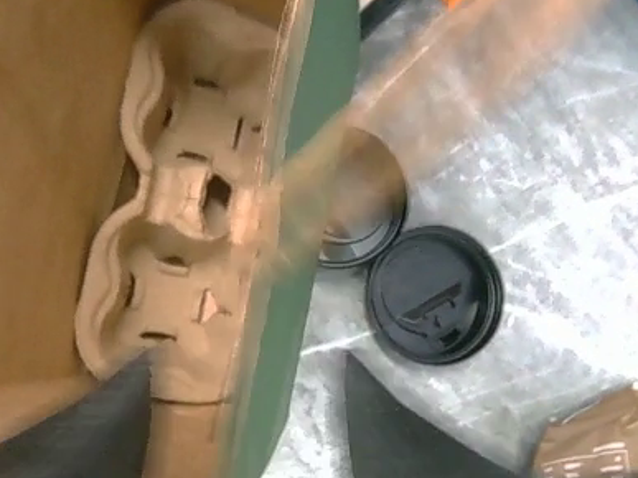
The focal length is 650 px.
the point at (572, 53) distance from viewpoint - 49.0 cm.
the point at (533, 88) distance from viewpoint - 48.0 cm.
the point at (68, 279) depth from viewpoint - 32.6 cm.
